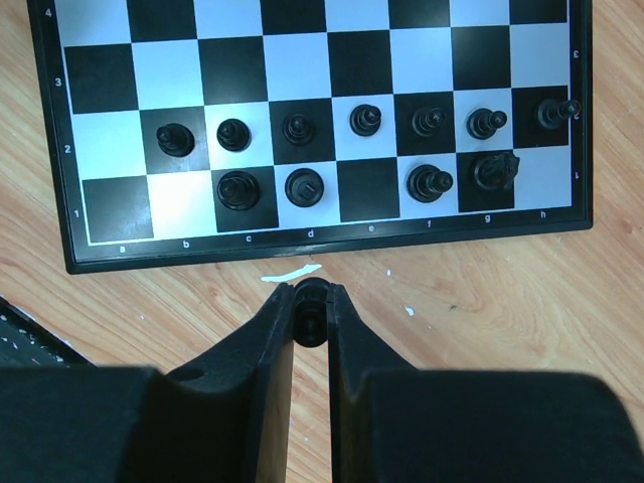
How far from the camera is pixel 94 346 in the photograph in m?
0.238

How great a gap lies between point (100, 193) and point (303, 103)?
110 millimetres

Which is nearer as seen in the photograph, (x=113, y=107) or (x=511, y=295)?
(x=113, y=107)

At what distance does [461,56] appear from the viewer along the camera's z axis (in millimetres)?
217

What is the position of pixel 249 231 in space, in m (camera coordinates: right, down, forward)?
(-0.037, -0.005, 0.221)

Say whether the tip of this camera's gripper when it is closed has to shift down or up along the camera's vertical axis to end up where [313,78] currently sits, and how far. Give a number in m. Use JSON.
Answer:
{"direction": "up", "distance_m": 0.099}

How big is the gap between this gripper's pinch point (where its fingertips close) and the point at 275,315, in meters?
0.040

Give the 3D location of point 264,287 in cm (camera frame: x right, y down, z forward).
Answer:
(-3.2, 2.5, 24.2)

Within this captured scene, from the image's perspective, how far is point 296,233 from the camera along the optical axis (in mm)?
222

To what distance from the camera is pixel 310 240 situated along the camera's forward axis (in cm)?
22.3

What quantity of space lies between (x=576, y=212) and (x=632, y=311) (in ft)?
0.271

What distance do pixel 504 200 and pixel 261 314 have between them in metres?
0.167

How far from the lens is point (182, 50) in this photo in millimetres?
208

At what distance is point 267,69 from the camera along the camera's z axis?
21.2cm

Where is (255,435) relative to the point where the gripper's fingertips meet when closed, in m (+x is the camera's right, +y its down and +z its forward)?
(-0.007, 0.011, -0.083)

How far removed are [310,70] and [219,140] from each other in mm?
56

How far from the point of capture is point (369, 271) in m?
0.244

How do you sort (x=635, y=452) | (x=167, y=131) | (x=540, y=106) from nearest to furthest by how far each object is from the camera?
(x=635, y=452) < (x=167, y=131) < (x=540, y=106)

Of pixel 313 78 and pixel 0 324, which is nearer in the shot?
pixel 313 78

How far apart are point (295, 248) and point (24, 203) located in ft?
0.472

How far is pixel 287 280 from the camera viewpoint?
0.795 feet

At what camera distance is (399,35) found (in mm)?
214

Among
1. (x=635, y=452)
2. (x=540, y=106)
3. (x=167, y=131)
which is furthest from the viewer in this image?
(x=540, y=106)

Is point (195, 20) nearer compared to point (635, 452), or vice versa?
point (635, 452)

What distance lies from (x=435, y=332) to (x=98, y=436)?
0.782ft

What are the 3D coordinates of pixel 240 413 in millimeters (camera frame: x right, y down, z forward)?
(-11, 22, 57)

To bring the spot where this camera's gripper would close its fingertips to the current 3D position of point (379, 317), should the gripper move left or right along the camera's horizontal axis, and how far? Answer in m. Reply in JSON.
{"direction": "right", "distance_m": 0.036}
